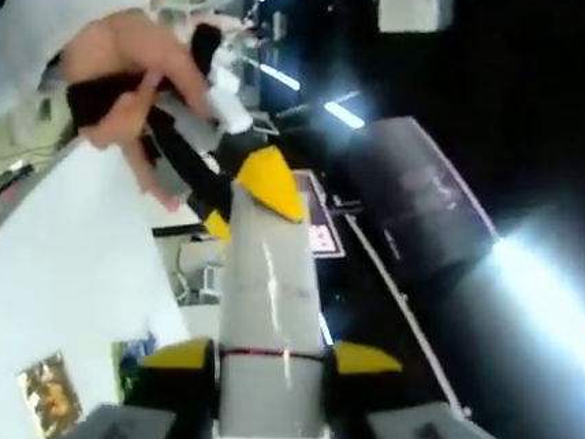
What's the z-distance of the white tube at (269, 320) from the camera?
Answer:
Approximately 11.2 centimeters
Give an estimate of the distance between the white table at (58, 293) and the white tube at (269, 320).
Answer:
Approximately 19.4 centimeters
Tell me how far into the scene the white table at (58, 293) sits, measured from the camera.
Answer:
Approximately 17.2 centimeters
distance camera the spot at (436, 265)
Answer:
Approximately 65.5 centimeters
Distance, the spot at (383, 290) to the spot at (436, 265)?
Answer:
Approximately 333.4 centimeters
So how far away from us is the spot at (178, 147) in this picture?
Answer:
Approximately 18.3 centimeters
